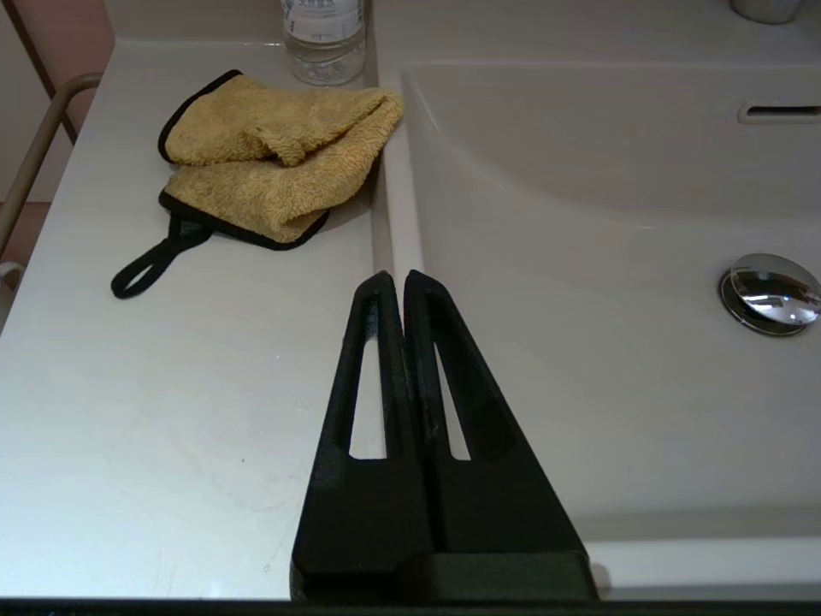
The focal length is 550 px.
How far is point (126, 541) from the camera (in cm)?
24.7
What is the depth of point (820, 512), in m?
0.313
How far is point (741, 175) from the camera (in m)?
0.445
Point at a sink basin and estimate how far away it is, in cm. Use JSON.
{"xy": [614, 384], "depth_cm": 36.0}
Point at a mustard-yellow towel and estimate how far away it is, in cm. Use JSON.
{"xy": [267, 162], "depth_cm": 33.9}
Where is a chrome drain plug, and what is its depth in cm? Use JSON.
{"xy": [773, 292], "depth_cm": 40.0}
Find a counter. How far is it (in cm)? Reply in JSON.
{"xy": [144, 411], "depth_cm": 28.5}
